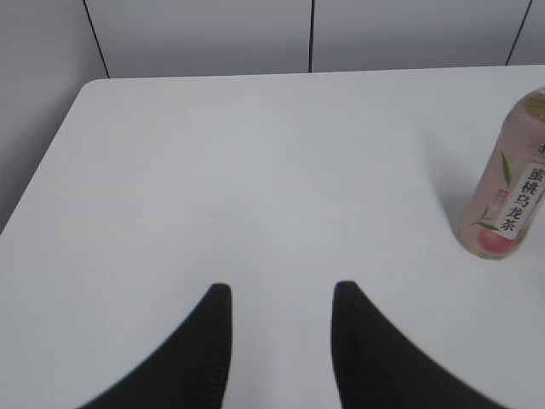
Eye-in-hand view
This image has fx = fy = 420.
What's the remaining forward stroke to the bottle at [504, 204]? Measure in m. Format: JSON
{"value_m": 0.264}
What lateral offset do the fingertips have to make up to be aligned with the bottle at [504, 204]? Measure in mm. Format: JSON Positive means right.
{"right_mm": 211}
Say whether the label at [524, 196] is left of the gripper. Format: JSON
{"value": false}
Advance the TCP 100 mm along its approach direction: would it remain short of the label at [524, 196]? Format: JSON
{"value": true}
